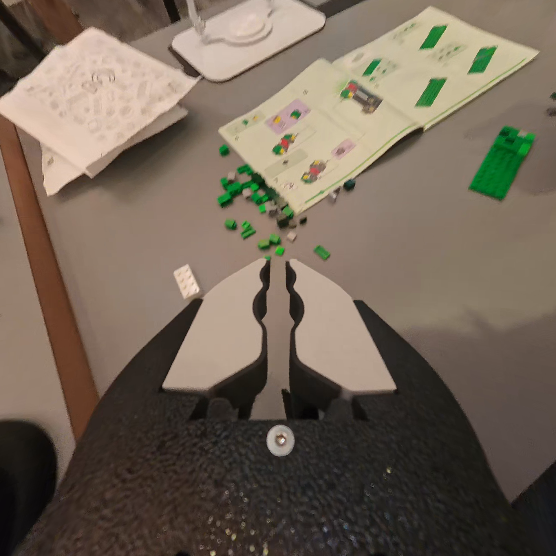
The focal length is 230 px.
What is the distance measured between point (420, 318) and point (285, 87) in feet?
1.124

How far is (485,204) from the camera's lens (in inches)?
9.39

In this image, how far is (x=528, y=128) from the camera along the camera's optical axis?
10.52 inches

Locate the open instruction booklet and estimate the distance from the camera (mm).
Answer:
(360,120), 279 mm

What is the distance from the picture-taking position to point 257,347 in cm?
7.5

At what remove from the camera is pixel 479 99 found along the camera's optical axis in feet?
0.954

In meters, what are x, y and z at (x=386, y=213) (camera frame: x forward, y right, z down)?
(0.246, 0.114, -0.068)

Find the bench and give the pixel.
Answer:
(392, 270)

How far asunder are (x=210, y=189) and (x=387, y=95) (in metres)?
0.261

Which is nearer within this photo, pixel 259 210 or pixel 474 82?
pixel 259 210

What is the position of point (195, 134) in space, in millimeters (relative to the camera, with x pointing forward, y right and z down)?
(317, -113, -196)

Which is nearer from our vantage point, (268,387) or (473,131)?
(268,387)

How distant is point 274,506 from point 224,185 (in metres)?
0.280

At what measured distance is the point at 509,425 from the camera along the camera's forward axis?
0.565 ft

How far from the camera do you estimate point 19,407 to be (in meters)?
0.180

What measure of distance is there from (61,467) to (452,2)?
742 millimetres

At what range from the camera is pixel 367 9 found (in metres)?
0.386

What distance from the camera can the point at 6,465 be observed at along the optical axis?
0.150 m

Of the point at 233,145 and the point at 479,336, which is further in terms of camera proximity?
the point at 233,145
